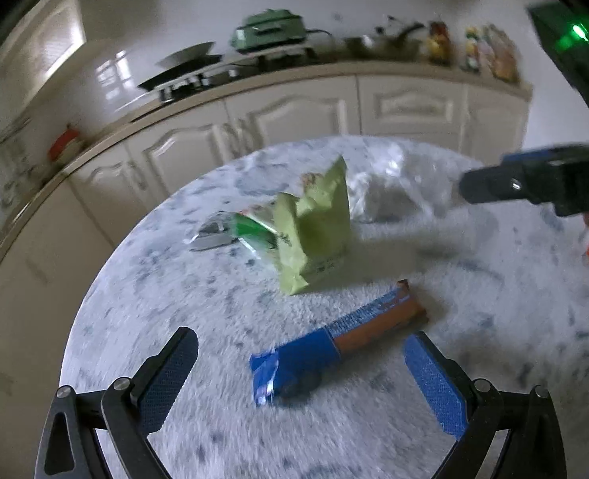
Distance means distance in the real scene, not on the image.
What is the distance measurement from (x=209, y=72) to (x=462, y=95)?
96.2 cm

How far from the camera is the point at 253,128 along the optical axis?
32.07 inches

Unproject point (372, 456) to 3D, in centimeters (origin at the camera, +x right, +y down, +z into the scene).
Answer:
(4.7, 12.9, 10.6)

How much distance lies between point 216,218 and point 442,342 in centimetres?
26.6

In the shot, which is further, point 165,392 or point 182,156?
point 182,156

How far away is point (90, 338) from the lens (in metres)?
0.201

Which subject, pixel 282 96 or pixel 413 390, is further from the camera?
pixel 282 96

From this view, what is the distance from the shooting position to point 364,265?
21.7 cm

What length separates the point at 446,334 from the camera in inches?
6.13

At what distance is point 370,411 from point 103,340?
0.263 m

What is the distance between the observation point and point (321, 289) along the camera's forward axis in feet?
0.675

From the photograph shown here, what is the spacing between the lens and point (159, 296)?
23.0 centimetres

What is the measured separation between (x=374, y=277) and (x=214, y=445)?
0.181 meters

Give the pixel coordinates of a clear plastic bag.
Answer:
(386, 189)

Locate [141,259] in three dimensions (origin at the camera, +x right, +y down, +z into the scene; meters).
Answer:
(-0.192, 0.021, 0.280)

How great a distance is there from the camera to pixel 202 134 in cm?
80.7

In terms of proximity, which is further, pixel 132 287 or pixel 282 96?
pixel 282 96

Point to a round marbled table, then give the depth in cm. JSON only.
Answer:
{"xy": [259, 440], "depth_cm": 12.5}

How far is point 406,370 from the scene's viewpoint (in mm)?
144

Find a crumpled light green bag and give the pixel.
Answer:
[319,237]
